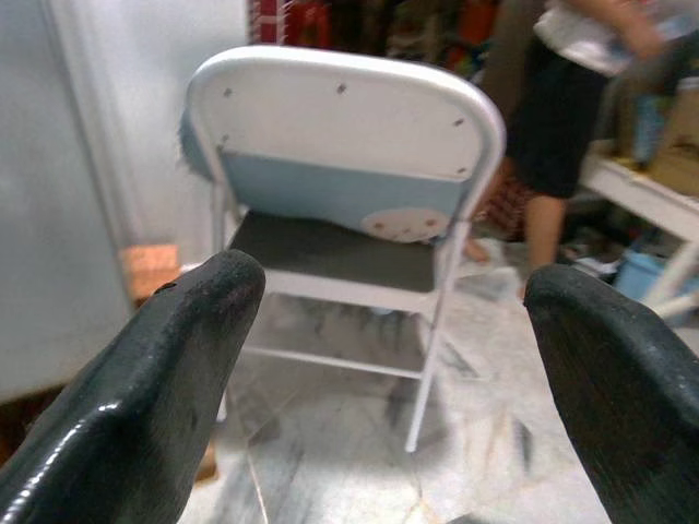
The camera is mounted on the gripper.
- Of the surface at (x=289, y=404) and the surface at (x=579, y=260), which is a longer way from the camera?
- The surface at (x=579, y=260)
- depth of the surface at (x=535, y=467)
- 92.8 centimeters
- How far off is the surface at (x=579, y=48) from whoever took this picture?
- 111.3 centimeters
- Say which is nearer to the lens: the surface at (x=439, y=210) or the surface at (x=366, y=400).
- The surface at (x=439, y=210)
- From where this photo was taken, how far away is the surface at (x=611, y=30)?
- 106.1 centimeters
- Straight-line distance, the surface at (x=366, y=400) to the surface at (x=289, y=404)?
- 17.2 centimeters
